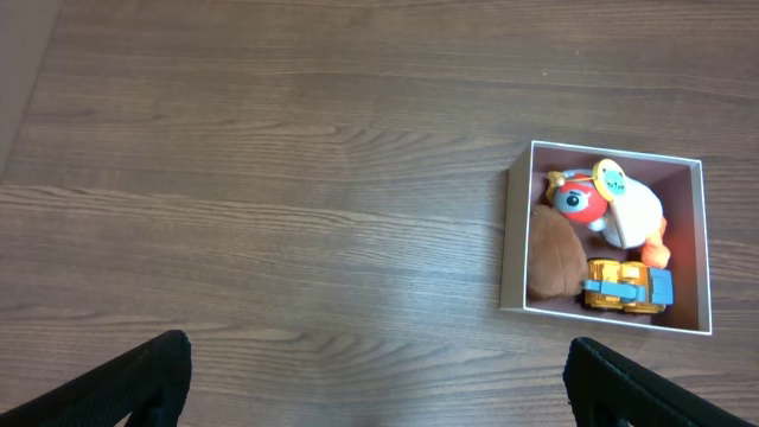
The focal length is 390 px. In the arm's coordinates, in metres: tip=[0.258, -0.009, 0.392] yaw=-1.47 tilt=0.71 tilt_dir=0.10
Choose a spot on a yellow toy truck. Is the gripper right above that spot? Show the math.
Yellow toy truck: pixel (629, 286)
Going straight down, the gripper lands at: (380, 321)
Offset right in the image ≈ 0.263 m
Offset up in the image ≈ 0.037 m
Image right, in the arm's axes = (cos(yaw), sin(yaw)) = (cos(-1.47), sin(-1.47)) = (0.101, -0.995)
Image up, in the arm's axes = (-sin(yaw), cos(yaw)) = (0.995, 0.101)
Move = offset right × image right + offset up × image up = 0.263 × (0.101, -0.995) + 0.037 × (0.995, 0.101) = (0.063, -0.258) m
Target = tip + move = (0.258, -0.009) + (0.063, -0.258) = (0.321, -0.267) m
Length of the move = √(0.063² + (-0.258)²) = 0.266 m
Lined up (within 0.02 m)? 0.266 ≥ 0.02, so no
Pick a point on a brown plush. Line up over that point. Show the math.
Brown plush: pixel (557, 261)
Going straight down, the gripper lands at: (380, 321)
Offset right in the image ≈ 0.190 m
Offset up in the image ≈ 0.064 m
Image right, in the arm's axes = (cos(yaw), sin(yaw)) = (cos(-1.47), sin(-1.47)) = (0.101, -0.995)
Image up, in the arm's axes = (-sin(yaw), cos(yaw)) = (0.995, 0.101)
Move = offset right × image right + offset up × image up = 0.190 × (0.101, -0.995) + 0.064 × (0.995, 0.101) = (0.083, -0.183) m
Target = tip + move = (0.258, -0.009) + (0.083, -0.183) = (0.341, -0.192) m
Length of the move = √(0.083² + (-0.183)²) = 0.201 m
Lined up already (within 0.02 m)? 0.201 ≥ 0.02, so no
